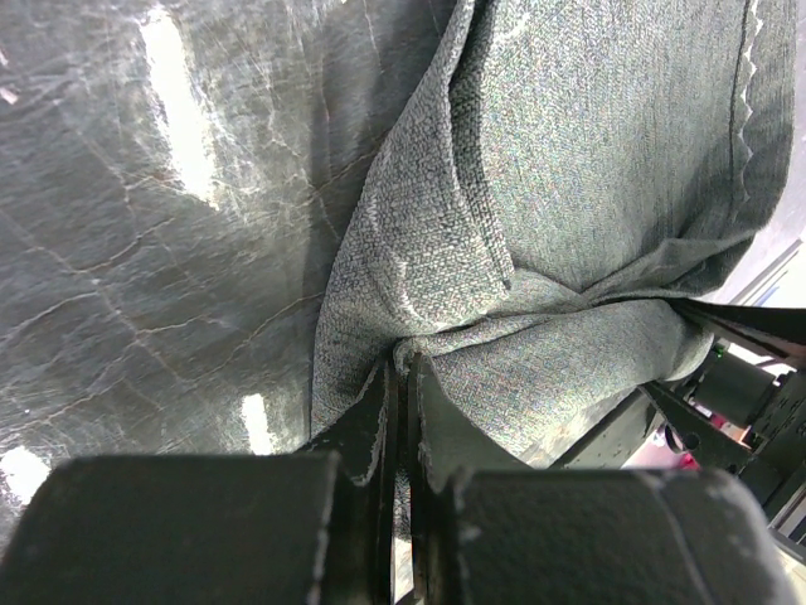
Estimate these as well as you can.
(1) Is the cloth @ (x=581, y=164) on the gripper's line, within 3.1cm? True or false?
Solution: false
(2) How far to go forward till I'm level with the cloth (centimeters)? Number only.
Solution: 6.7
